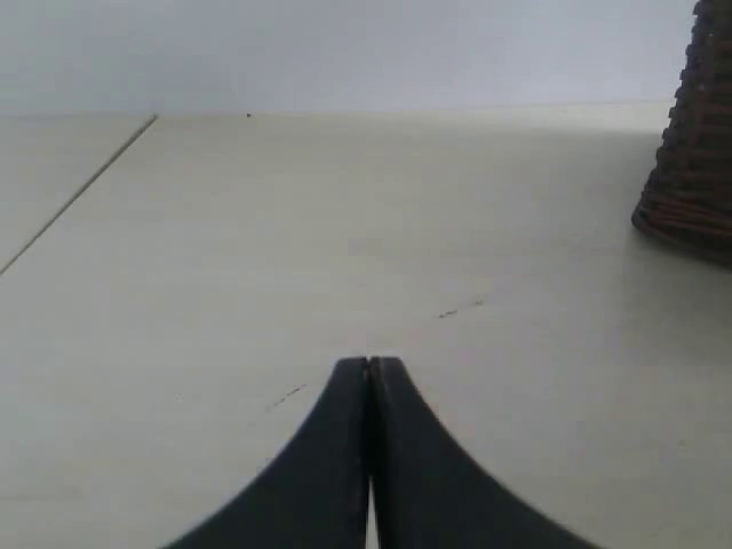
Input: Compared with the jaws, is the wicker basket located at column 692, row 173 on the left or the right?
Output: Right
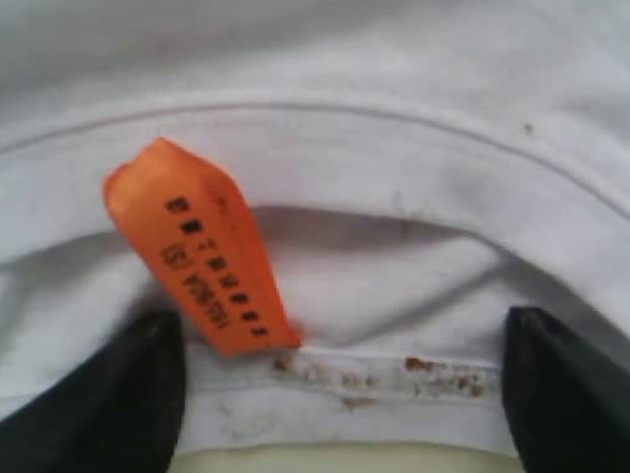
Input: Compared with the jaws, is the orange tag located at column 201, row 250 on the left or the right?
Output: Left
